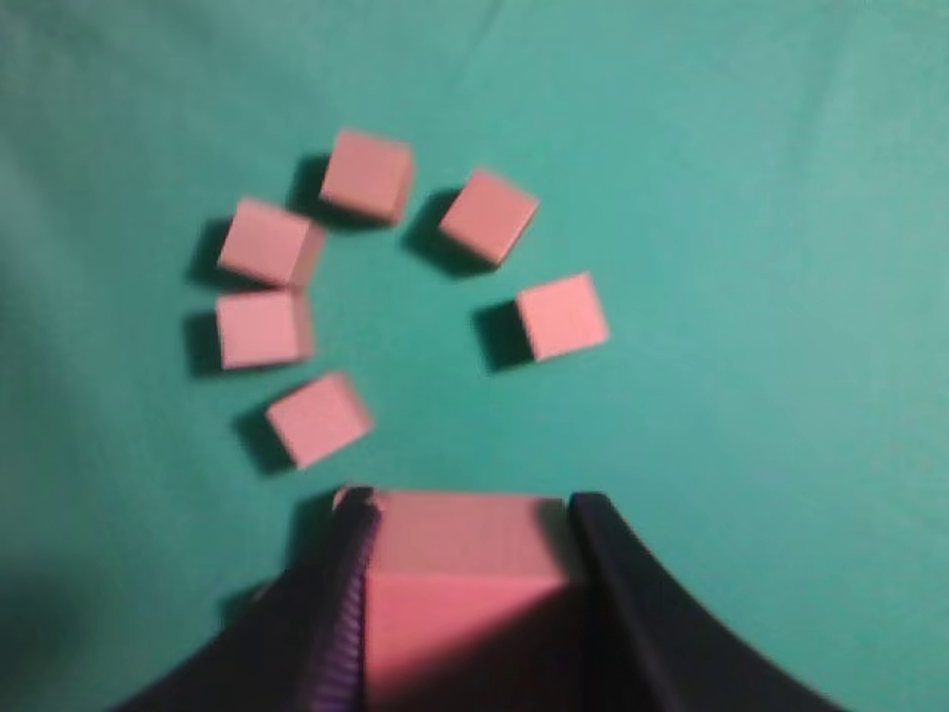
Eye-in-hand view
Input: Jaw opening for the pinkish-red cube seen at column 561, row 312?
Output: About 0.032 m
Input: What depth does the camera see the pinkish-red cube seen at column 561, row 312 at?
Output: About 0.302 m
